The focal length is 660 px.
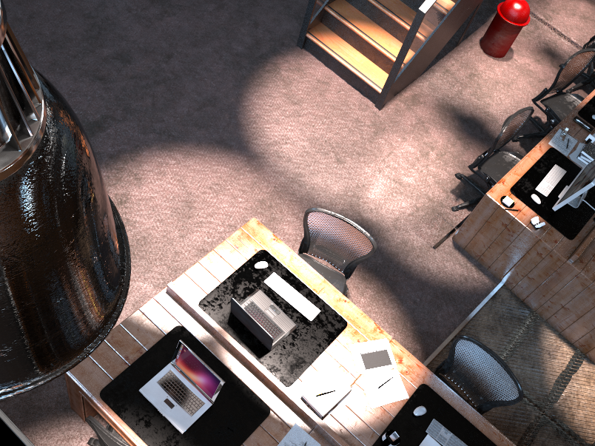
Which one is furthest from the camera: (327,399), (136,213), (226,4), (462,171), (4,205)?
(226,4)

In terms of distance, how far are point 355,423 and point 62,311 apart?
3662 millimetres

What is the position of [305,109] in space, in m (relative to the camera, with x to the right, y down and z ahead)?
(0.08, -1.16, 6.76)

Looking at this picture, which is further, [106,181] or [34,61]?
[34,61]

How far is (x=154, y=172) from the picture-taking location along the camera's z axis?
591cm

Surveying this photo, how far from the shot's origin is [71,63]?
6.41 m

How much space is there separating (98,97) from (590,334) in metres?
4.97

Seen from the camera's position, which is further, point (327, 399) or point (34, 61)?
point (34, 61)

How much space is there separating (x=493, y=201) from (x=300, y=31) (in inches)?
124

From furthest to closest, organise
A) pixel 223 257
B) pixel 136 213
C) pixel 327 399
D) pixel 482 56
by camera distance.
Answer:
pixel 482 56, pixel 136 213, pixel 223 257, pixel 327 399

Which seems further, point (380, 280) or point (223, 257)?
point (380, 280)

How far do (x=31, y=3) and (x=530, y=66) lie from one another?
5.71 m

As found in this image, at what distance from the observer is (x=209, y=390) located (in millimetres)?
4026

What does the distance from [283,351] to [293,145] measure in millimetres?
2615

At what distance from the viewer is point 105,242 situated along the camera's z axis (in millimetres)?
898

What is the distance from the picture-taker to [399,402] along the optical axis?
439 centimetres

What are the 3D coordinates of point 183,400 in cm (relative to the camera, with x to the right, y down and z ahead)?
(-70, 109, 403)

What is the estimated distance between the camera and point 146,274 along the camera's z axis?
5.33 metres

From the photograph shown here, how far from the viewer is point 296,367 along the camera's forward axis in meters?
4.37

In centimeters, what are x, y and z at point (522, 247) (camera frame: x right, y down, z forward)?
(197, 21, 569)

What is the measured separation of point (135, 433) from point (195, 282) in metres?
1.10

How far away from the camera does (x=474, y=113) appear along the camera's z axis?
288 inches

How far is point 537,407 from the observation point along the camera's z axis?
215 inches
